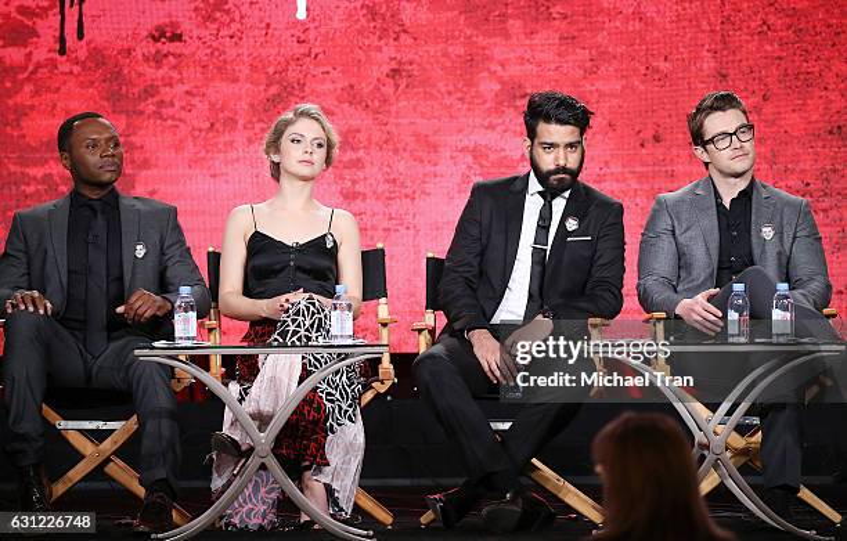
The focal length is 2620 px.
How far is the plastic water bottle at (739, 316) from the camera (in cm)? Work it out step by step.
Endpoints: (738, 283), (738, 341)
Physical size ≈ 19.1 cm
Size in pixels = 341 − 283 = 58 px
Depth = focal length × physical size ÷ size in pixels = 2620 × 19.1 ÷ 58 = 862.8 cm
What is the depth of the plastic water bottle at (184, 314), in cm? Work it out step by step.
Endpoints: (185, 285), (185, 343)
Physical size ≈ 18.9 cm
Size in pixels = 343 − 285 = 58 px
Depth = focal length × physical size ÷ size in pixels = 2620 × 18.9 ÷ 58 = 853.8 cm
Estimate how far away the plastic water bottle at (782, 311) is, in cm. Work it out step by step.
Endpoints: (783, 282), (783, 338)
Physical size ≈ 17.9 cm
Size in pixels = 338 − 282 = 56 px
Depth = focal length × physical size ÷ size in pixels = 2620 × 17.9 ÷ 56 = 837.5 cm
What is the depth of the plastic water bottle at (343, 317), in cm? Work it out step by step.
Endpoints: (341, 284), (341, 342)
Physical size ≈ 19.0 cm
Size in pixels = 342 − 284 = 58 px
Depth = focal length × physical size ÷ size in pixels = 2620 × 19.0 ÷ 58 = 858.3 cm
